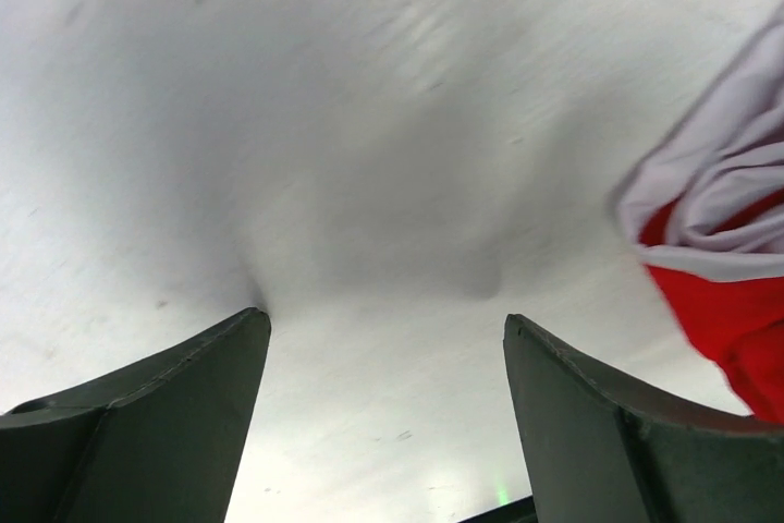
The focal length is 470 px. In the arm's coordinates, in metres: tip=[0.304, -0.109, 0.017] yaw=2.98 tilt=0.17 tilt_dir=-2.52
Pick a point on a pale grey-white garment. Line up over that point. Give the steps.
Pale grey-white garment: at (770, 135)
Spot straight below the gripper: (382, 301)
Error right in the image ≈ 0.100 m
Error up in the image ≈ 0.058 m
Image right, in the arm's axes = (cos(yaw), sin(yaw)) = (cos(2.98), sin(2.98)) = (-0.987, 0.161)
Image up, in the arm's axes = (-sin(yaw), cos(yaw)) = (-0.161, -0.987)
Move = error right × image right + error up × image up = 0.100 × (-0.987, 0.161) + 0.058 × (-0.161, -0.987) = (-0.108, -0.041) m
New position = tip + move = (0.304, -0.109) + (-0.108, -0.041) = (0.196, -0.150) m
Distance to move = √((-0.108)² + (-0.041)²) = 0.116 m
Already lined up (within 0.02 m)? 0.116 ≥ 0.02, so no
